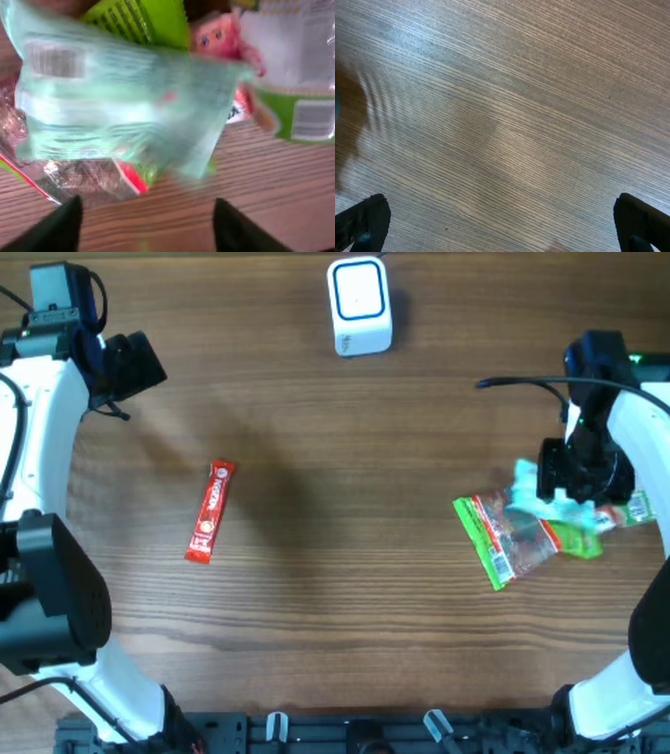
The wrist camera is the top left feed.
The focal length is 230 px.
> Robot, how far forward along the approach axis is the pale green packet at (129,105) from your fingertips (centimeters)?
3.7cm
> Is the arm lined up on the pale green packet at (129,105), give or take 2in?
Yes
